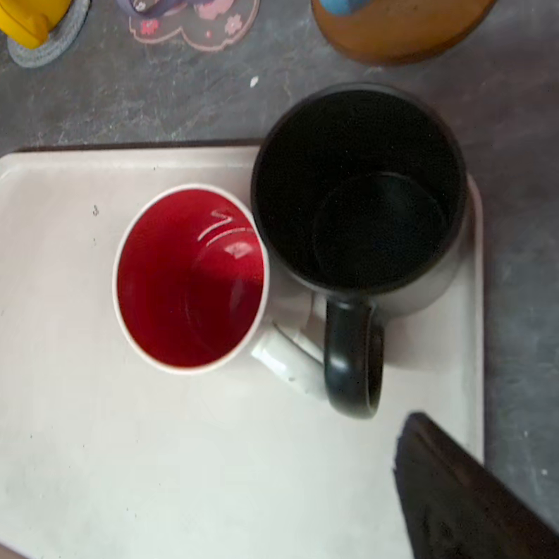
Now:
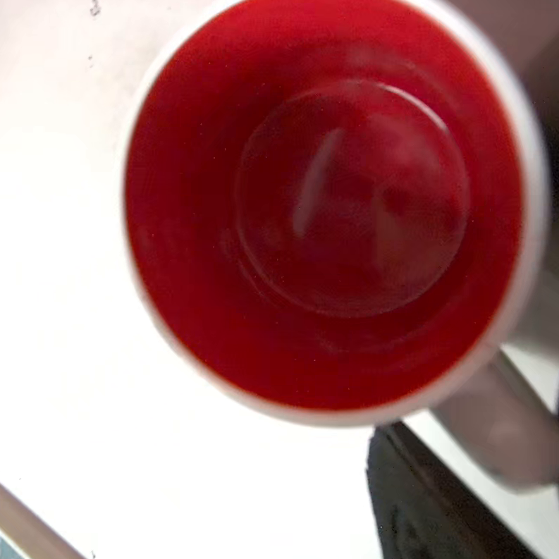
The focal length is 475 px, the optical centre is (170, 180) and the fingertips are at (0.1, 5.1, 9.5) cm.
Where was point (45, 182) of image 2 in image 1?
[68, 321]
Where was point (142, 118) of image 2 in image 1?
[121, 261]
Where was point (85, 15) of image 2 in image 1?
[90, 216]
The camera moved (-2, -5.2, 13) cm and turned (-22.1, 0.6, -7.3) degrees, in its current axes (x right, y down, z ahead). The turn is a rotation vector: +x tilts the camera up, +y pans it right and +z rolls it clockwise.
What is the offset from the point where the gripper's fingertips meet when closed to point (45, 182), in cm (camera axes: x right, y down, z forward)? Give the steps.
In image 1: (68, 321)
Lens distortion: small, but non-square pixels can throw off triangulation
Estimated depth: about 22.9 cm
Right of the camera = (x - centre x) * depth / focal length = (45 - 170) * 22.9 / 475 = -6.0 cm
Down from the camera = (y - centre y) * depth / focal length = (182 - 180) * 22.9 / 475 = 0.1 cm
From the fingertips = (right, down, depth) - fingertips = (-6.0, 0.1, 22.9) - (0.1, 5.1, 9.5) = (-6.1, -5.0, 13.4) cm
Is that point where the fingertips would close? no
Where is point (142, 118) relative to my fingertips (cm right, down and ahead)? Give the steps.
In image 1: (121, 261)
Lens distortion: small, but non-square pixels can throw off triangulation
Estimated depth: about 11.3 cm
Right of the camera = (x - centre x) * depth / focal length = (142 - 170) * 11.3 / 475 = -0.7 cm
Down from the camera = (y - centre y) * depth / focal length = (118 - 180) * 11.3 / 475 = -1.5 cm
From the fingertips = (right, down, depth) - fingertips = (-0.7, -1.5, 11.3) - (0.1, 5.1, 9.5) = (-0.8, -6.6, 1.8) cm
Is that point where the fingertips would close? no
